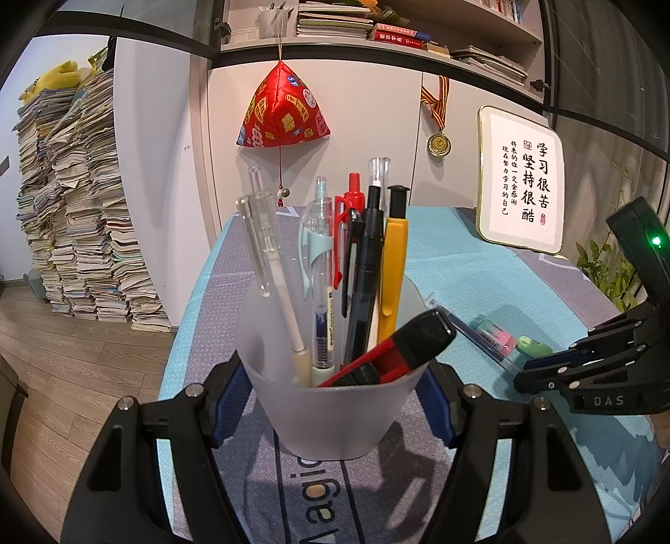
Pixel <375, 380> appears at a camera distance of 82 millimetres.
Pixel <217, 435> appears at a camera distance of 61 millimetres.
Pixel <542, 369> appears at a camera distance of 131 millimetres.
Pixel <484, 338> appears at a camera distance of 192 millimetres.
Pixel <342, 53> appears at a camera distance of 440 millimetres.
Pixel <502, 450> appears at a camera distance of 112 millimetres.
